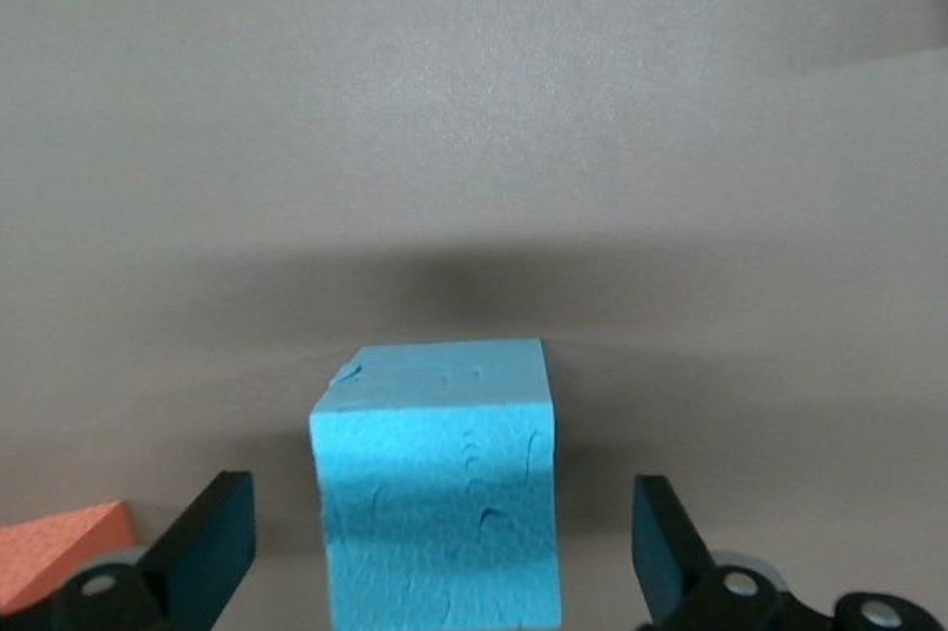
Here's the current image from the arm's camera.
How big is the gap between the gripper tips and the orange block at (22, 562)?
1) 5.2 inches
2) 24.9 inches
3) 11.4 inches
-> 1
